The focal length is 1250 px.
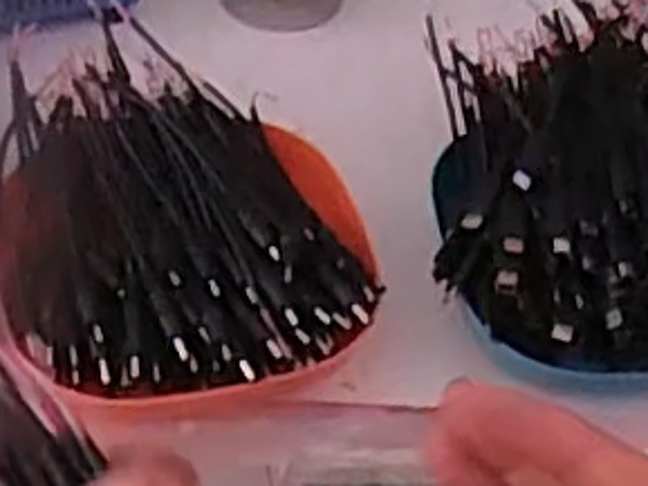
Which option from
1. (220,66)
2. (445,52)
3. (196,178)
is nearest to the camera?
(196,178)

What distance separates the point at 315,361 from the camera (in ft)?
1.463

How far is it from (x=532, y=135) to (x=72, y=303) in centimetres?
18.2

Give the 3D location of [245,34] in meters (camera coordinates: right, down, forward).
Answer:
(-0.039, -0.103, 0.623)

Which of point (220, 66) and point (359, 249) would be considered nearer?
point (359, 249)

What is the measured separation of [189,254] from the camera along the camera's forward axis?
1.484 ft

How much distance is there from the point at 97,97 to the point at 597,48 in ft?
0.671

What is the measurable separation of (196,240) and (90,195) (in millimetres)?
44

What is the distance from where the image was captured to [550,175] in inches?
17.93

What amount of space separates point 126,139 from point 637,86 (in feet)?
0.679

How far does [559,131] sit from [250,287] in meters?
0.132

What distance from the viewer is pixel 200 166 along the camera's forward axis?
48.2 centimetres

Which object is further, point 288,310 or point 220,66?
point 220,66

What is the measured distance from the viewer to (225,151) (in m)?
0.488

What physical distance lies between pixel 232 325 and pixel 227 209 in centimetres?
5.4

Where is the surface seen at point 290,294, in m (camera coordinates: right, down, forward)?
(-0.012, 0.018, 0.439)

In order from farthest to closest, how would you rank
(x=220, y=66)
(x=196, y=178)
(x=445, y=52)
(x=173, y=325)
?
(x=220, y=66) → (x=445, y=52) → (x=196, y=178) → (x=173, y=325)

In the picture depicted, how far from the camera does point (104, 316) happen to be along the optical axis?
42.9 cm

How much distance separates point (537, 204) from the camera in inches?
17.77

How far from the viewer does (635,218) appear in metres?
0.436

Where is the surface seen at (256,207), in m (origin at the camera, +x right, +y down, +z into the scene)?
(-0.025, -0.013, 0.469)

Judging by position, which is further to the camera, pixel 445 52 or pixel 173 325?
pixel 445 52

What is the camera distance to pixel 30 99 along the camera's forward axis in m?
0.504
